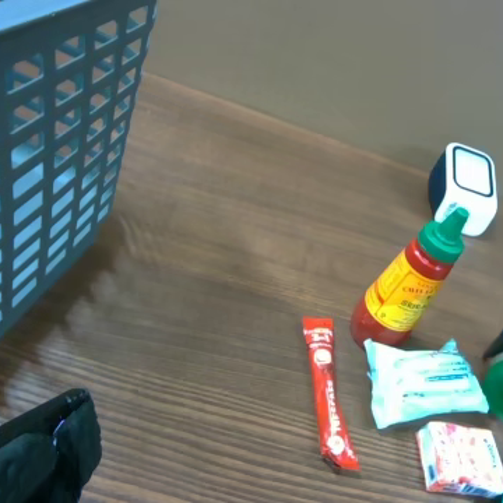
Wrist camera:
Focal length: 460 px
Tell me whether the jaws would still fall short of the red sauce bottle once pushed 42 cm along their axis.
No
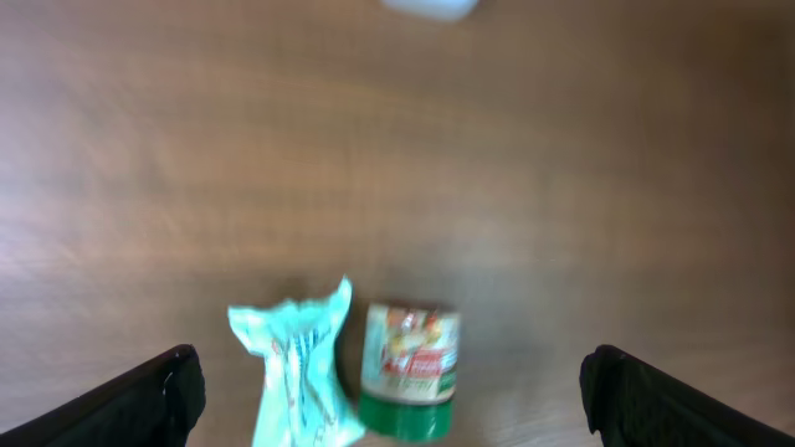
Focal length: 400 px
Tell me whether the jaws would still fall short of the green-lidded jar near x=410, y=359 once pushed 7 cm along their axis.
Yes
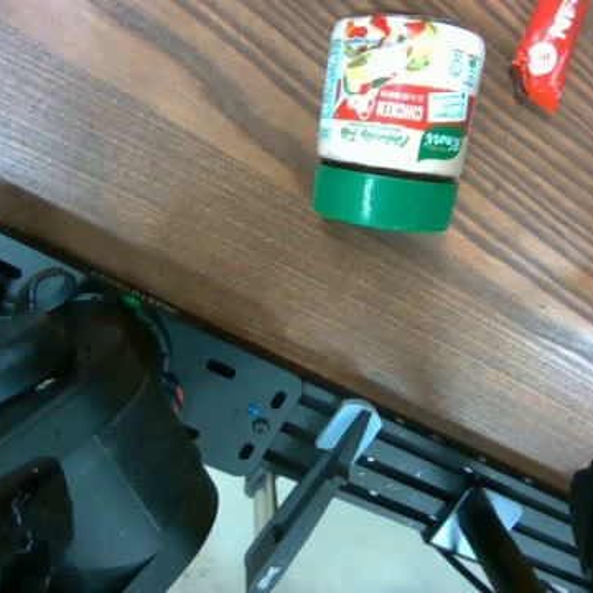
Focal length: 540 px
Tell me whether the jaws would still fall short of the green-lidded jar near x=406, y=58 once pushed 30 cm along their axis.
No
